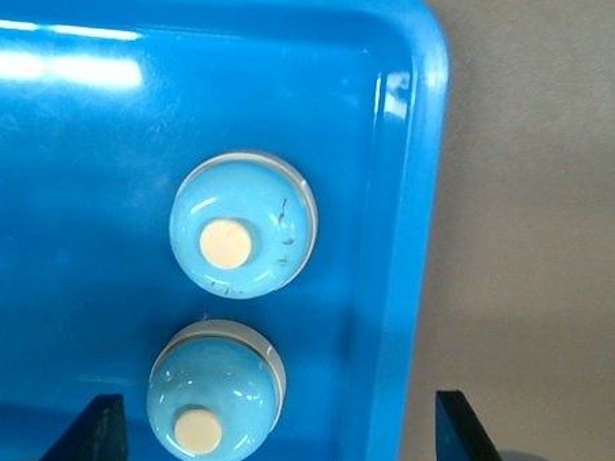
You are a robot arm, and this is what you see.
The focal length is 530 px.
the surface at <174, 458> depth from viewpoint:
273mm.
the surface at <599, 64> depth from viewpoint:
219mm.
the surface at <489, 362> / the surface at <174, 458> distance:
165mm.
range to the surface at <489, 362>:
252mm.
the surface at <203, 136> distance from lens:
237mm.
the surface at <578, 362> depth:
249mm.
camera depth of the surface at <10, 254>:
257mm.
the surface at <203, 136> to the surface at <599, 64> straight line:
175mm.
